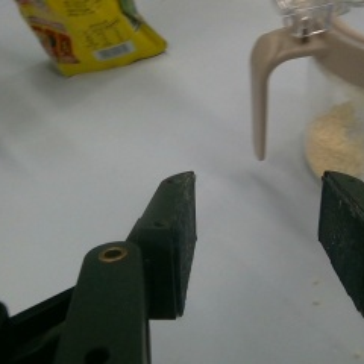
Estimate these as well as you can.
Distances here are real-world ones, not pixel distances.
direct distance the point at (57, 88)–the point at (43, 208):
13.0 cm.
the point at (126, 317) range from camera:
5.5 cm.
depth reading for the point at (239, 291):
16.4 cm.
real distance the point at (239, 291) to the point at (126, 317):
12.0 cm.
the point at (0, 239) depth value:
22.7 cm.
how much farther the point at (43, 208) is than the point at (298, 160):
3.3 cm.
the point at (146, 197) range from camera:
21.5 cm.
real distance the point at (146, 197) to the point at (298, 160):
9.9 cm.
